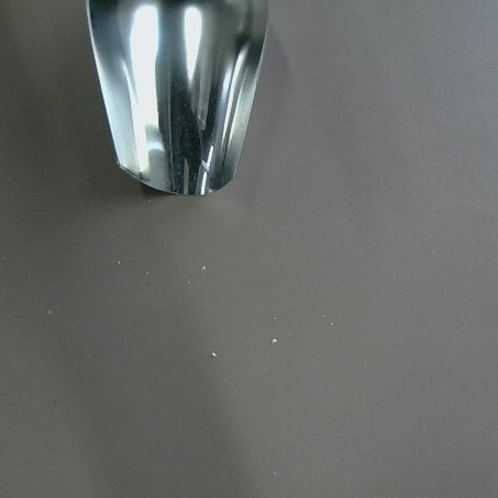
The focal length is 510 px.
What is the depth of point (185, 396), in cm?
32.8
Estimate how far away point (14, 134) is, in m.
0.32
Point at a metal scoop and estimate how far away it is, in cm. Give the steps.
Pixel: (175, 89)
Edges: (103, 97), (253, 97)
Size in pixels = 253 - 103 = 150 px
Actual size ~ 8.4 cm
Distance from the camera = focal length * actual size / size in pixels = 510 * 8.4 / 150 = 28.6 cm
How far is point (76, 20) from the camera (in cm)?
31.2
